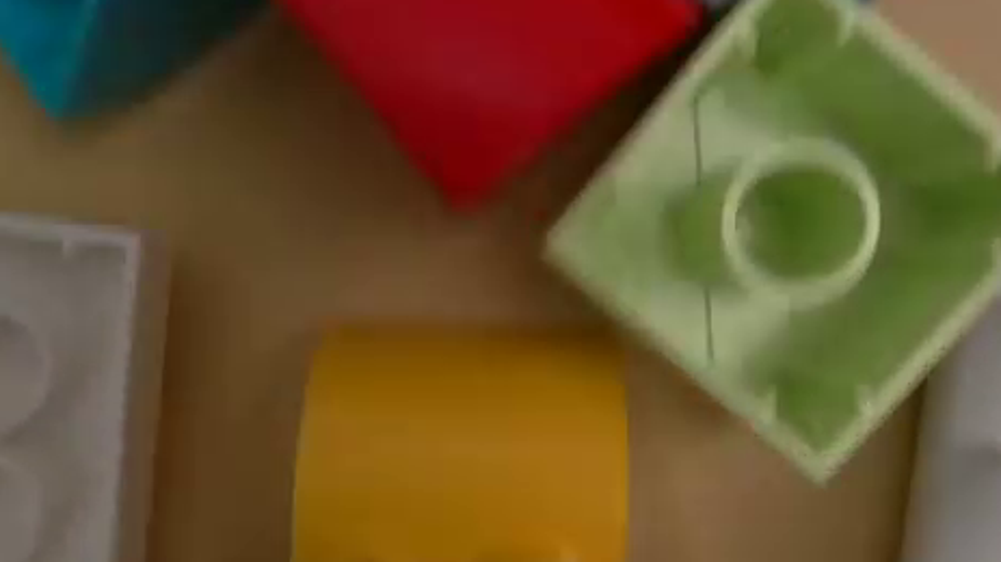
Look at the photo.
Input: The light green hollow block at pixel x=813, y=210 wider than 50mm? Answer yes or no.
Output: No.
Input: With respect to the image's vertical axis, is the yellow block at pixel x=463, y=459 displaced down or up from the light green hollow block at pixel x=813, y=210?
Output: down
Input: From the camera's view, does the yellow block at pixel x=463, y=459 sit to the right or to the left of the light green hollow block at pixel x=813, y=210?
Output: left
